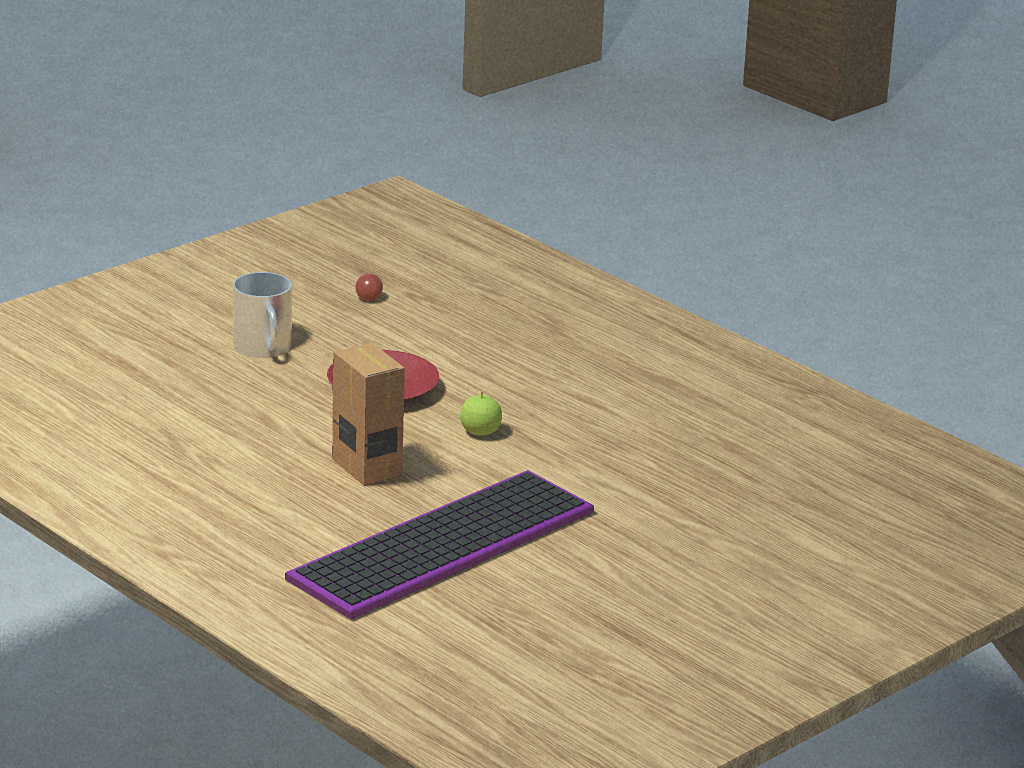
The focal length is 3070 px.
Please estimate how far the point at x=458, y=538 lies from the keyboard at x=438, y=544. Answer in m.
0.03 m
Between the point at x=476, y=535 and the ball at x=369, y=287, which is at greater depth?
A) the ball at x=369, y=287 B) the point at x=476, y=535
A)
Are the camera and the keyboard at x=438, y=544 separated by more than 9 m?
A) Yes B) No
B)
How far is the ball at x=369, y=287 located from the mug at x=262, y=314?
A) 0.06 m B) 0.12 m C) 0.25 m
C)
Find the depth of the mug at x=262, y=314.
A) 6.76 m B) 4.51 m
B)
What distance separates the point at x=539, y=535 from the box at x=368, y=413?
A) 0.55 m B) 0.29 m
B)
how far is it the point at x=476, y=535 to the point at x=539, y=120
A) 6.69 m B) 3.54 m
B)
Is it more than 2 m from the camera to the box at x=368, y=413?
A) No B) Yes
B)
